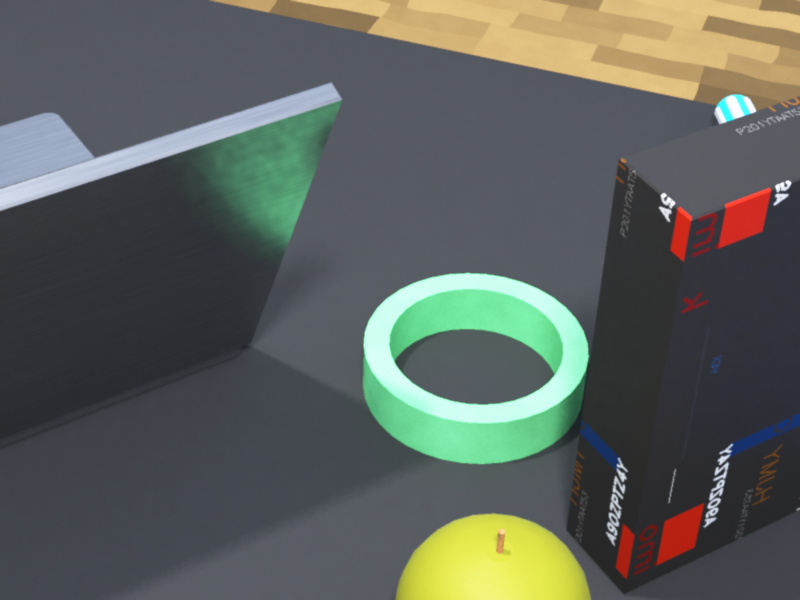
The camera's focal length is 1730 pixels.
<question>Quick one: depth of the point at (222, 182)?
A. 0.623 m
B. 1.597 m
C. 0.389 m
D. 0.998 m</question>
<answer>A.</answer>
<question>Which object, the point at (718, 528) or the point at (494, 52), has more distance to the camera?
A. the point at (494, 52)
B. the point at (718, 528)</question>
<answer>A.</answer>
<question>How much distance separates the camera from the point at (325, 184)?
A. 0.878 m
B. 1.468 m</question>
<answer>A.</answer>
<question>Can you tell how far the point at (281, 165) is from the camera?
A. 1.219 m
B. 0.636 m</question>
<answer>B.</answer>
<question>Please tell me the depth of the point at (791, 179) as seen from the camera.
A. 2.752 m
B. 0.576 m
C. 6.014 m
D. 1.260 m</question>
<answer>B.</answer>
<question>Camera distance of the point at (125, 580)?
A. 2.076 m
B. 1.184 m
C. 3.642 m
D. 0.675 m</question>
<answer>D.</answer>
